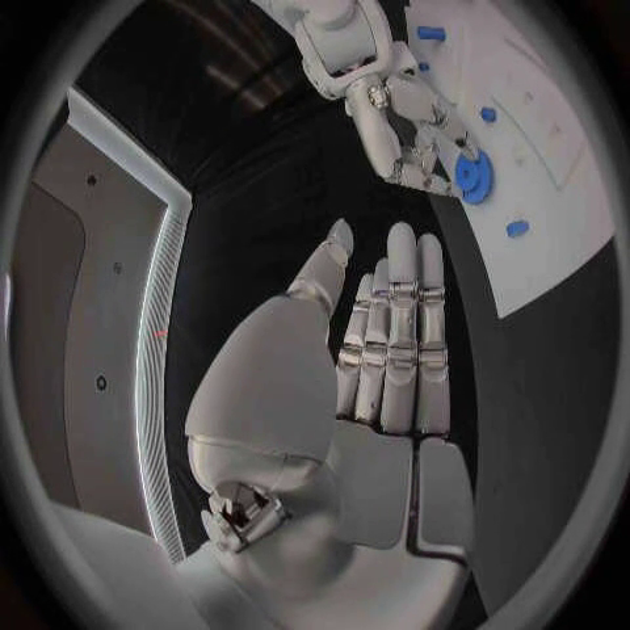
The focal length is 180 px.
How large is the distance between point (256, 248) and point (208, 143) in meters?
1.041

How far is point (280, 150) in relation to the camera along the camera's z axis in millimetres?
989

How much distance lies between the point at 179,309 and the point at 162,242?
1.677 ft

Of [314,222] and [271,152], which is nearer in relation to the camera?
[314,222]

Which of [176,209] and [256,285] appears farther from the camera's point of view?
[176,209]

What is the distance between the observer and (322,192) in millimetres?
779

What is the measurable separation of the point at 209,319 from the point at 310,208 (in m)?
0.711

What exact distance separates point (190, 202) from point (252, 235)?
1.053 m

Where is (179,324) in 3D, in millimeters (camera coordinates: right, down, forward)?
(-939, 54, 996)

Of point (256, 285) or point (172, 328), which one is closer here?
point (256, 285)

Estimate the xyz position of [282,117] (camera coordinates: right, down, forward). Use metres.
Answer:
(-0.252, -1.159, 0.986)

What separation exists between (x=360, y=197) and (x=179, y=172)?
1.666 meters

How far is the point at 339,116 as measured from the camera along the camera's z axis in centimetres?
86.4

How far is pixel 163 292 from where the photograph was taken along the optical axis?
1046mm

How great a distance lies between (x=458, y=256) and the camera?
0.929 ft

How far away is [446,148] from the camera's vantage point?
0.209 m

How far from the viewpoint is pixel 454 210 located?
0.262 metres

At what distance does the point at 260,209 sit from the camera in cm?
91.5

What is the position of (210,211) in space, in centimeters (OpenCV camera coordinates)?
(-81.3, -62.9, 113.1)

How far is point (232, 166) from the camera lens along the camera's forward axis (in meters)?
1.182

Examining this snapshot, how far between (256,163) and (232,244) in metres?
0.555
